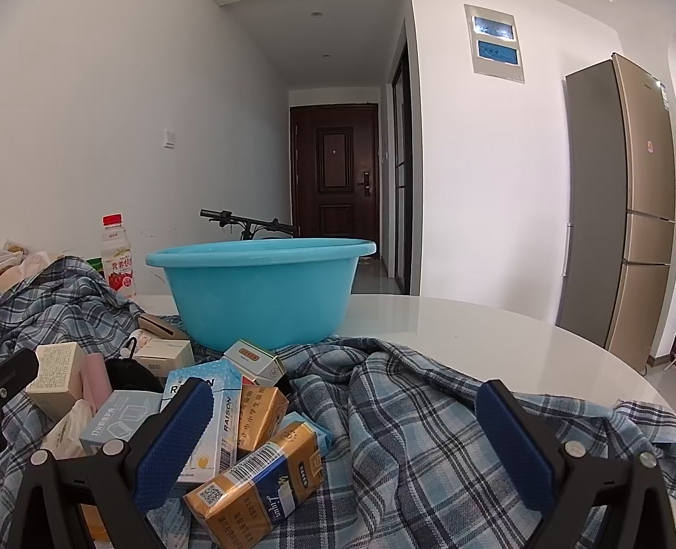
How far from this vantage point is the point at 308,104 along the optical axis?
3826 millimetres

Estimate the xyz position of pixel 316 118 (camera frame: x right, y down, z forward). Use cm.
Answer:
(-29.7, -212.6, 388.1)

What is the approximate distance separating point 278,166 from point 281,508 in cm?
366.5

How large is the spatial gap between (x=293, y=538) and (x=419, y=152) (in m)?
1.682

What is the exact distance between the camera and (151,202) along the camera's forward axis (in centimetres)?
121.4

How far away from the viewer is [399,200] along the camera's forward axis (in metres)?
3.097

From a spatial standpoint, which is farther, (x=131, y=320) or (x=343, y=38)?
(x=343, y=38)

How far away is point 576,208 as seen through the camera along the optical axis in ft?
4.505

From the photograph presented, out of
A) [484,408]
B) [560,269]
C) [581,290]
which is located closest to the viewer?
[484,408]

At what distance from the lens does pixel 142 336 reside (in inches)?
12.63

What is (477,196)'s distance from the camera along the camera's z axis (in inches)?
58.96

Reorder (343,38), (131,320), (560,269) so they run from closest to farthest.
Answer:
(131,320)
(560,269)
(343,38)

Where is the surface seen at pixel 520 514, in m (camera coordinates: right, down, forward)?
(0.116, 0.150, 0.128)

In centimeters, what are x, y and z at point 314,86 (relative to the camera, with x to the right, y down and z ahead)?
(-32.5, -255.2, 367.1)

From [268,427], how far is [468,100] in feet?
5.656

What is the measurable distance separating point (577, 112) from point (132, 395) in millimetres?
2074

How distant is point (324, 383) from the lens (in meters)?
0.261

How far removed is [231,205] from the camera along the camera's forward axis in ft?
7.104

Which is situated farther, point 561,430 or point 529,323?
point 529,323

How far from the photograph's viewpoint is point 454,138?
142.8 cm

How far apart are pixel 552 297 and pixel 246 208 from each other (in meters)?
2.376

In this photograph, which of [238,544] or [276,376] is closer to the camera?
[238,544]

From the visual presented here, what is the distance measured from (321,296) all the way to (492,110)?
5.283 ft
